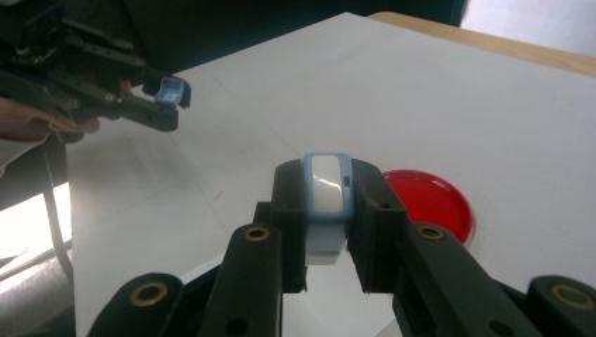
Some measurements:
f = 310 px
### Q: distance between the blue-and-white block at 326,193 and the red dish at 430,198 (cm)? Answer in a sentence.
That's roughly 15.2 cm.

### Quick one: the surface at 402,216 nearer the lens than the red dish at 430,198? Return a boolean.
True

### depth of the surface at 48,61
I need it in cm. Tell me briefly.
Looks like 20.9 cm.

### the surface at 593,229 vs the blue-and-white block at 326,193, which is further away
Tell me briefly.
The surface at 593,229, by depth.

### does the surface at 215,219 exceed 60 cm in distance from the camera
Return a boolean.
False

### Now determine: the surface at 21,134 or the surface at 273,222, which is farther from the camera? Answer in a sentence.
It's the surface at 21,134.

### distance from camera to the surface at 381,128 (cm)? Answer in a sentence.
The depth is 30.1 cm.

